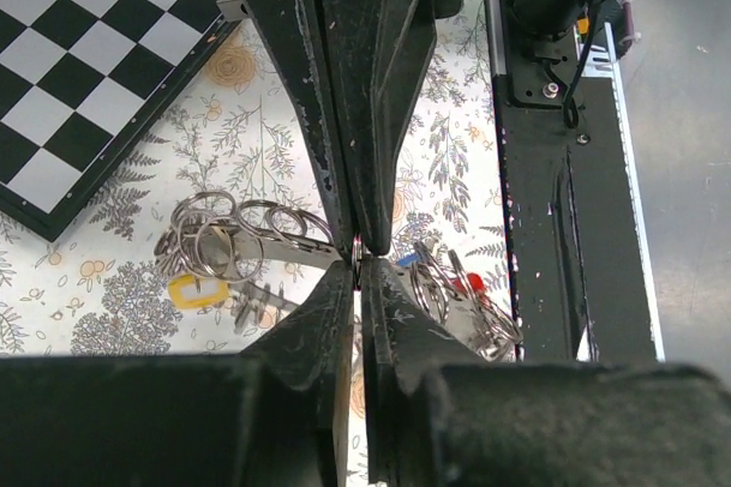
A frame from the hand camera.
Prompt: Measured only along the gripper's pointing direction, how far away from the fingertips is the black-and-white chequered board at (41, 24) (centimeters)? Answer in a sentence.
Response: The gripper's remaining advance to be level with the black-and-white chequered board at (41, 24) is 27.8 cm.

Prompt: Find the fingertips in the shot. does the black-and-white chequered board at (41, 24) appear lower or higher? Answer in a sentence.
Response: The black-and-white chequered board at (41, 24) is higher in the shot.

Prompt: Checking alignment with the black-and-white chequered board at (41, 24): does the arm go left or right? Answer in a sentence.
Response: To center on the black-and-white chequered board at (41, 24), the arm must translate left.

